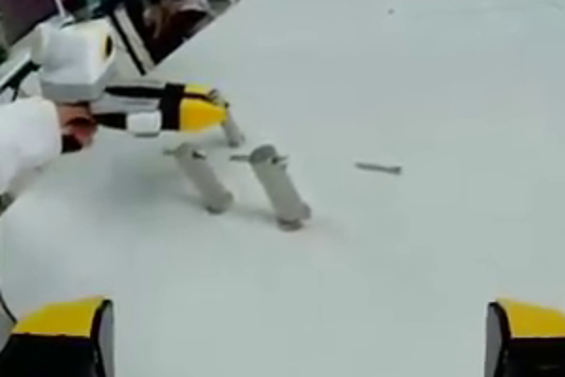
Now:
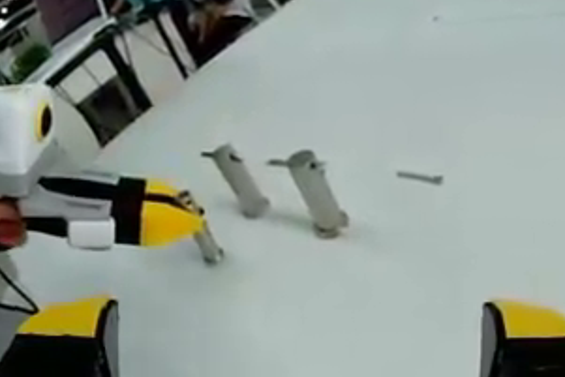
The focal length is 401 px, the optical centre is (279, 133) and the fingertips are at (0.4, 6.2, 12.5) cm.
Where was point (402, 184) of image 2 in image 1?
[361, 175]
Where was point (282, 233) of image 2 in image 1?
[246, 226]
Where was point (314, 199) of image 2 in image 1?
[276, 193]
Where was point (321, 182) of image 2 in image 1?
[283, 176]
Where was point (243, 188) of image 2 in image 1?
[206, 184]
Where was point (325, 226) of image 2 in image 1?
[288, 218]
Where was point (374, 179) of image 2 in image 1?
[334, 170]
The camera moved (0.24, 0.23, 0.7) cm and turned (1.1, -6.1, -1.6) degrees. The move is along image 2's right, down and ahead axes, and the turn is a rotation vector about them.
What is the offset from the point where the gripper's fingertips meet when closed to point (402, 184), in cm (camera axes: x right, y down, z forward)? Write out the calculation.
Same point in image 1: (361, 175)
Lens distortion: small
Corrected for the turn = (361, 175) rotated by (-1.1, 6.1, 1.6) degrees = (406, 187)
Disparity in x = 406 - 402 = 4 px, too small to triangulate
Depth by eye ~ 28.8 cm
Right of the camera ~ 9.1 cm
Down from the camera ~ 3.8 cm
From the fingertips = (right, down, depth) - fingertips = (9.1, 3.8, 28.8) - (0.4, 6.2, 12.5) = (8.7, -2.4, 16.3) cm
Would the fingertips close on that exact spot? no
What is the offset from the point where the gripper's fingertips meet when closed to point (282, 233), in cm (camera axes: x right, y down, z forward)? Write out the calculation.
Same point in image 1: (246, 226)
Lens distortion: small
Corrected for the turn = (246, 226) rotated by (-1.1, 6.1, 1.6) degrees = (286, 233)
Disparity in x = 286 - 282 = 4 px, too small to triangulate
Depth by eye ~ 29.9 cm
Right of the camera ~ 0.2 cm
Down from the camera ~ 7.7 cm
From the fingertips = (right, down, depth) - fingertips = (0.2, 7.7, 29.9) - (0.4, 6.2, 12.5) = (-0.2, 1.5, 17.4) cm
Would the fingertips close on that exact spot? no
